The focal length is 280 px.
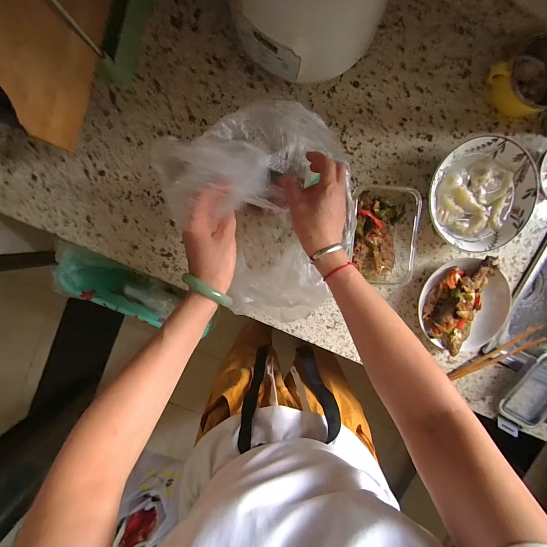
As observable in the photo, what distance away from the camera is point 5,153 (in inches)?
18.12

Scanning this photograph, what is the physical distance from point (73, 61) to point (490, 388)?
0.847m

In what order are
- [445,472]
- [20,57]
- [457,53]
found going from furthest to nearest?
1. [457,53]
2. [20,57]
3. [445,472]

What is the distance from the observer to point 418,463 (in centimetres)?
26.0

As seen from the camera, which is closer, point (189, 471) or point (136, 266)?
point (189, 471)

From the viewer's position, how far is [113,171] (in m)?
0.472

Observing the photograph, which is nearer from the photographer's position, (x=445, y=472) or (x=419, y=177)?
(x=445, y=472)

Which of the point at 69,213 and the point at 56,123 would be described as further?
the point at 69,213

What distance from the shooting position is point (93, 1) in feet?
1.227

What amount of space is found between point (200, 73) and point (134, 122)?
0.421 feet

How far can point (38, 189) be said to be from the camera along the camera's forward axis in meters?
0.472

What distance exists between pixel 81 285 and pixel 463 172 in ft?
2.313

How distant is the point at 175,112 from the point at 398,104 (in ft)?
1.175

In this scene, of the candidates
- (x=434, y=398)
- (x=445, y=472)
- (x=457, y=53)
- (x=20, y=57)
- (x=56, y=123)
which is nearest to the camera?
(x=445, y=472)

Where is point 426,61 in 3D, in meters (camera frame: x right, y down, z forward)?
(0.246, -0.337, 0.462)

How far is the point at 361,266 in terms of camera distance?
0.481m

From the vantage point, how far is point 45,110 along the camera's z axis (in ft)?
1.162

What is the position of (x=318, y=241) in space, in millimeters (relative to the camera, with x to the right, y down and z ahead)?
(57, -38, 347)

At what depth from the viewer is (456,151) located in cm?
43.3

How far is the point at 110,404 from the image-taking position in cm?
27.9

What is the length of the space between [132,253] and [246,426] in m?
0.333

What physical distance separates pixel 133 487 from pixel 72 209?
1.221 m

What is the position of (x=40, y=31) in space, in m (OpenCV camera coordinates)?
(-0.246, -0.255, 0.322)
